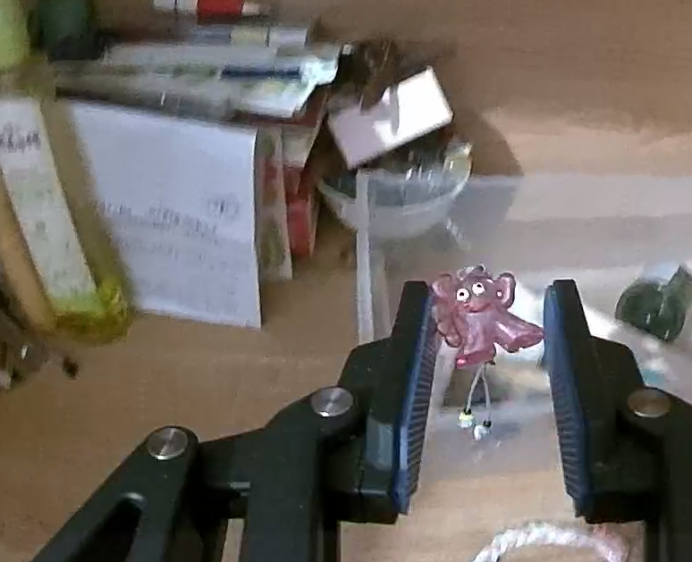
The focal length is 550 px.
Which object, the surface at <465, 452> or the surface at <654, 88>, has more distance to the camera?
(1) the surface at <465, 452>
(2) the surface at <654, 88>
2

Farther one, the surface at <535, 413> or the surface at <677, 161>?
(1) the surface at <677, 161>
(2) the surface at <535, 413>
1

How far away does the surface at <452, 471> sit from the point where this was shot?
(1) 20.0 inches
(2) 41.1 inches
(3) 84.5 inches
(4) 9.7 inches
4

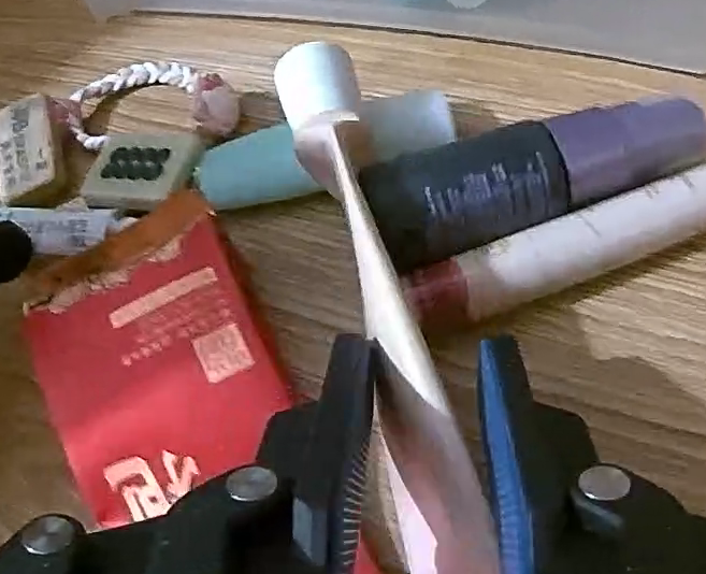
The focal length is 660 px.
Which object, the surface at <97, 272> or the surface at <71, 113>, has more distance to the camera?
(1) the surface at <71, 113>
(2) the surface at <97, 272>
1

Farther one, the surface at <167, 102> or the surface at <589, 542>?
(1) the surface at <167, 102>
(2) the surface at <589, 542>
1

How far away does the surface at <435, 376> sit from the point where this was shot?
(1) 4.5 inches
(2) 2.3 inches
1

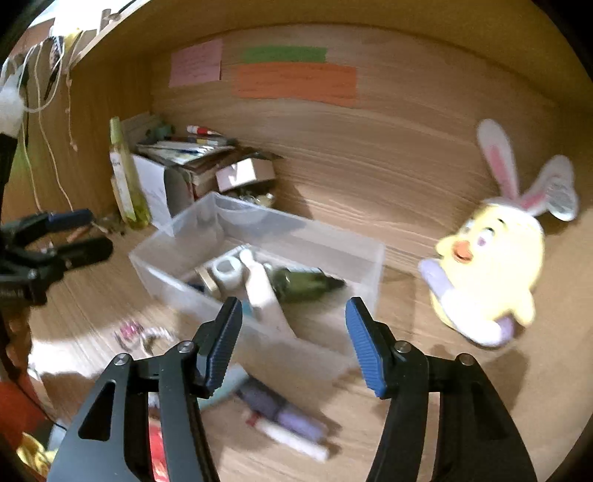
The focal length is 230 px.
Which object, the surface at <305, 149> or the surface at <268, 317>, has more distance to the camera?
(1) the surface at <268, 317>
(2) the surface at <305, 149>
2

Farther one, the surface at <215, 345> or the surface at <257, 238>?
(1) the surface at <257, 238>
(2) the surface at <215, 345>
1

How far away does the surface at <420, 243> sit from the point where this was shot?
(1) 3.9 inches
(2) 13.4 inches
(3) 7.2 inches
2

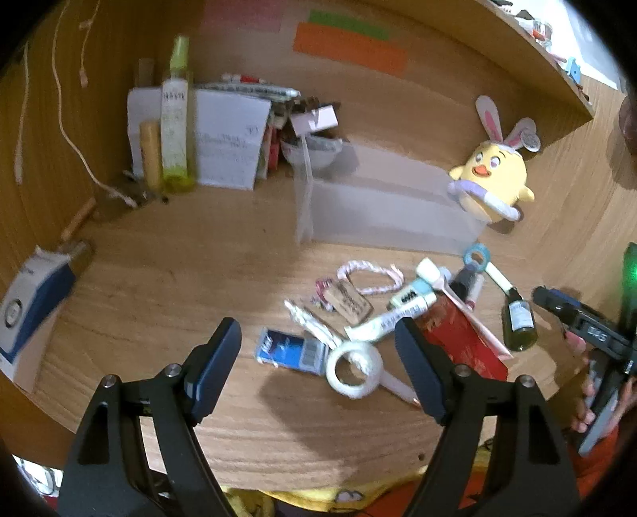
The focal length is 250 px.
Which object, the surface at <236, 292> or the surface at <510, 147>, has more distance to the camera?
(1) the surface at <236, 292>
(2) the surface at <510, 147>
2

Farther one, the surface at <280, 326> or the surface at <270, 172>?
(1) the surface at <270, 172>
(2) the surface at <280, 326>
1

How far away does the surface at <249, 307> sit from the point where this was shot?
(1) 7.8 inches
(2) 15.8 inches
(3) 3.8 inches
1

